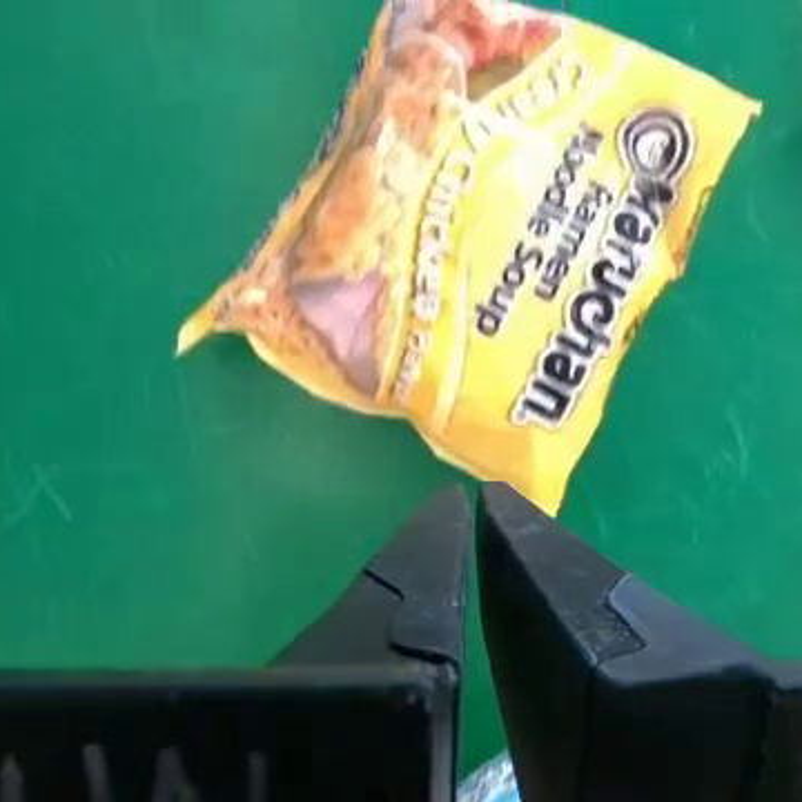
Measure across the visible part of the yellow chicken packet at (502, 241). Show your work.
Physical span ≈ 10.7 cm
Edge pixels: (320, 154), (645, 310)
Apparent span = √((645 − 320)² + (310 − 154)²) = 361 px
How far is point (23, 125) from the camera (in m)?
0.243
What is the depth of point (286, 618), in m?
0.223
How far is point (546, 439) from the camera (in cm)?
19.6
